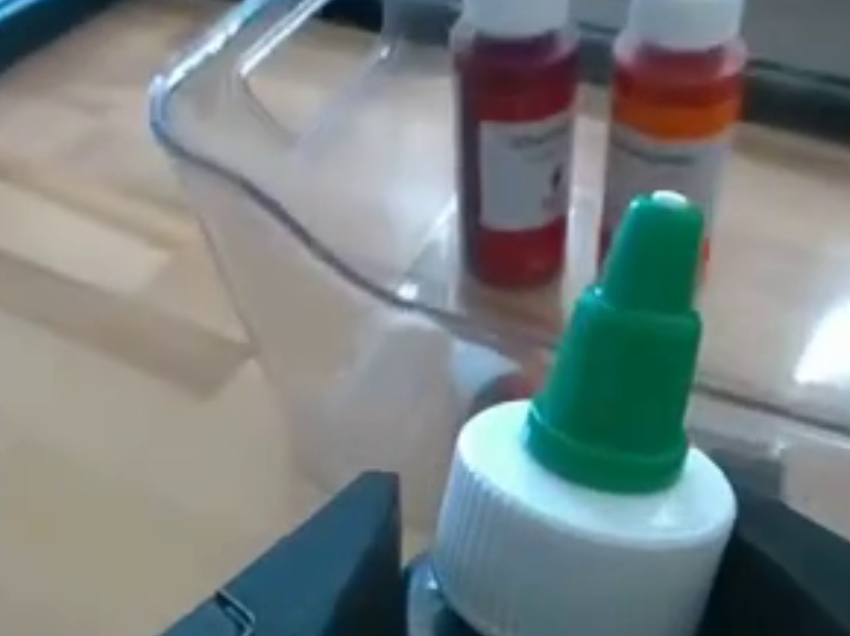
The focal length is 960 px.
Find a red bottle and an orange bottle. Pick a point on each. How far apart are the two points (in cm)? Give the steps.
Red bottle: at (517, 42), depth ≈ 23.9 cm
Orange bottle: at (681, 54), depth ≈ 23.0 cm
Offset in the image plane ≈ 4.0 cm
Depth offset = 23.9 − 23.0 = 0.9 cm
Total distance = √(offset in the image plane² + depth offset²) = √(4.0² + 0.9²) = 4.1 cm
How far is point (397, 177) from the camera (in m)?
0.35
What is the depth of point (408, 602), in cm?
9.2
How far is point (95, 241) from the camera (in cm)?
32.8
